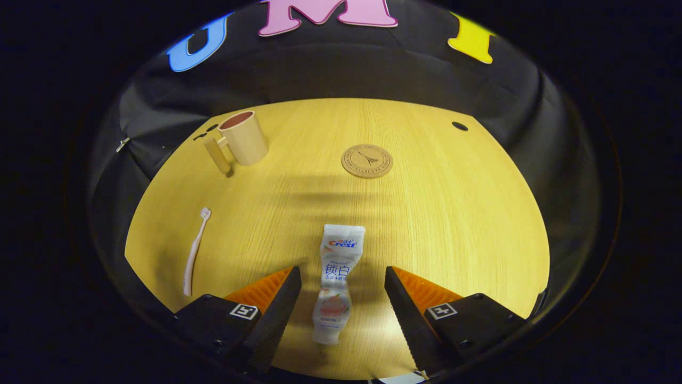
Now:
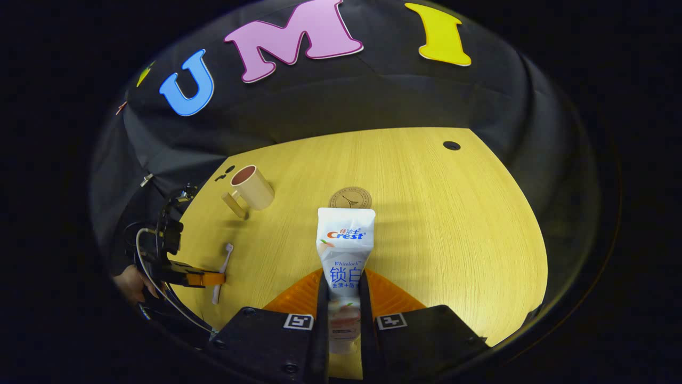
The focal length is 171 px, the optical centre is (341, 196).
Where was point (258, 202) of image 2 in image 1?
[249, 155]
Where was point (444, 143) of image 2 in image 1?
[453, 123]
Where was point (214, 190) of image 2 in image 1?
[192, 149]
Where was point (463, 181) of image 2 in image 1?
[475, 158]
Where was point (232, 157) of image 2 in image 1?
[215, 117]
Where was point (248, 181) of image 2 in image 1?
[242, 124]
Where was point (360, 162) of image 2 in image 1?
[372, 125]
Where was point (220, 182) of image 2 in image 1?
[200, 140]
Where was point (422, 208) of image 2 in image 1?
[445, 174]
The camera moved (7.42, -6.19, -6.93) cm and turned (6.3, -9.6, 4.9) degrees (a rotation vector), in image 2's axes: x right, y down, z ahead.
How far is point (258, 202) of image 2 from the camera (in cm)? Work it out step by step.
Match in image 1: (249, 155)
Lens distortion: too large to triangulate
Estimated depth ~ 39.7 cm
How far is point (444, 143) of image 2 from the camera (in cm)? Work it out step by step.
Match in image 1: (453, 123)
Lens distortion: too large to triangulate
Estimated depth ~ 45.2 cm
